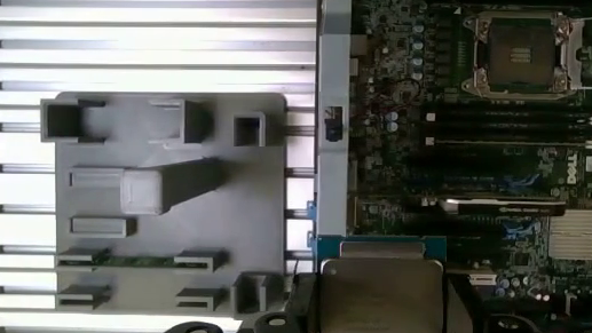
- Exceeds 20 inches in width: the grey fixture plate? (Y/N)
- N.
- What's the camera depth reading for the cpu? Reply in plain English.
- The camera's distance to the cpu comes out to 6.2 inches.
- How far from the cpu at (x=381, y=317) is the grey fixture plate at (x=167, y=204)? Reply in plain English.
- The cpu lies at a distance from the grey fixture plate of about 7.5 inches.
